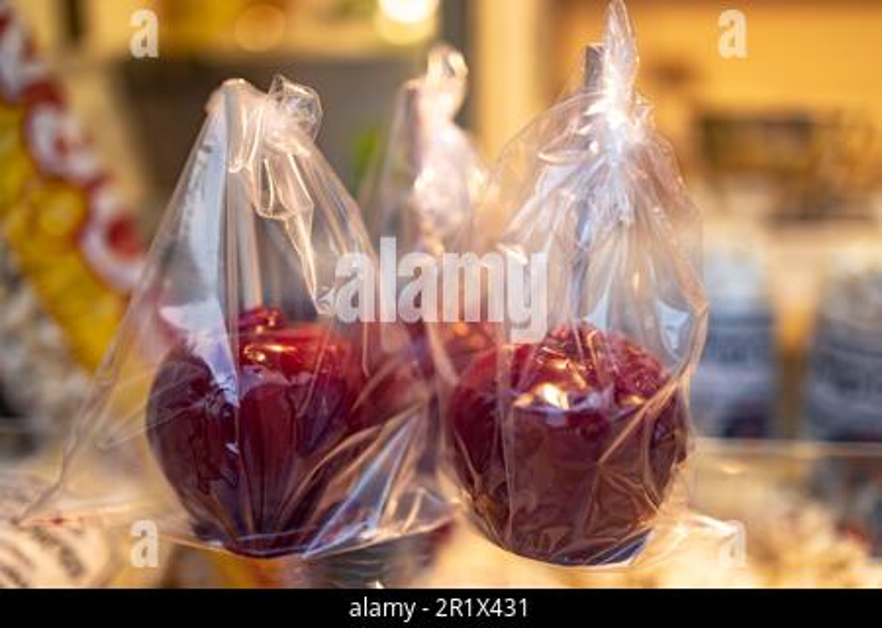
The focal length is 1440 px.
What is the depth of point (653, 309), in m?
0.49
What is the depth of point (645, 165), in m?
0.48
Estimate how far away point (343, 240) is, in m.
0.49
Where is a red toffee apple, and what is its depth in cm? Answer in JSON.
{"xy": [267, 430], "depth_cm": 46.8}
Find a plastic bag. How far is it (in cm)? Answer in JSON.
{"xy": [255, 362], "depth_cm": 46.8}
